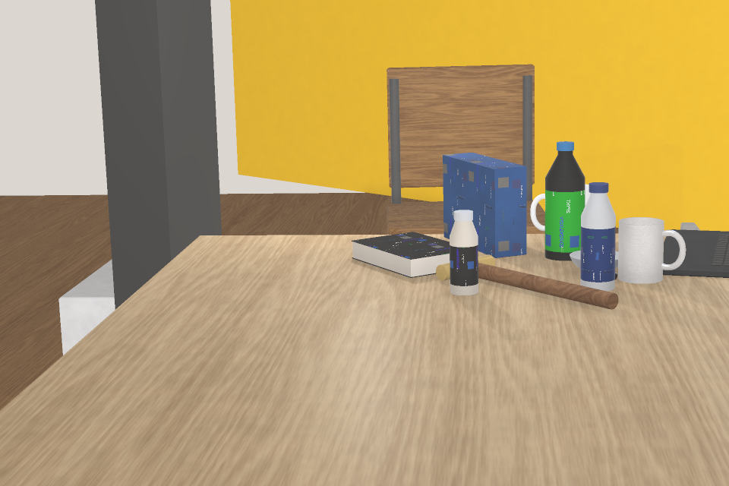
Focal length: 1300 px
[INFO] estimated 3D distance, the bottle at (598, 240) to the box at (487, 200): 1 ft
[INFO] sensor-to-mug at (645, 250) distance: 7 ft
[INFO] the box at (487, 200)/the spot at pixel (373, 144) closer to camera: the box at (487, 200)
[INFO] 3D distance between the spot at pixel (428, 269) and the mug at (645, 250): 1 ft
